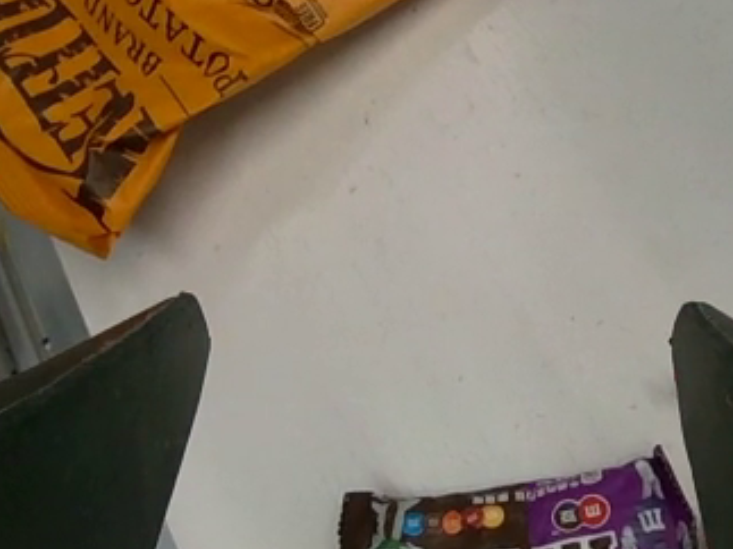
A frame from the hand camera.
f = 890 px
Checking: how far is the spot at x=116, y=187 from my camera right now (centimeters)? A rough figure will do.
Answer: 37 cm.
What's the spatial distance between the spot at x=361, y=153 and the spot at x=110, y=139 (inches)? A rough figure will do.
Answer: 4 in.
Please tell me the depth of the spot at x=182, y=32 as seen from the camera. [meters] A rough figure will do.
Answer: 0.37 m.
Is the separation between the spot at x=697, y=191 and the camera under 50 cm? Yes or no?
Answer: Yes.
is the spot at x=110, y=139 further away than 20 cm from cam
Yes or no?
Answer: Yes.
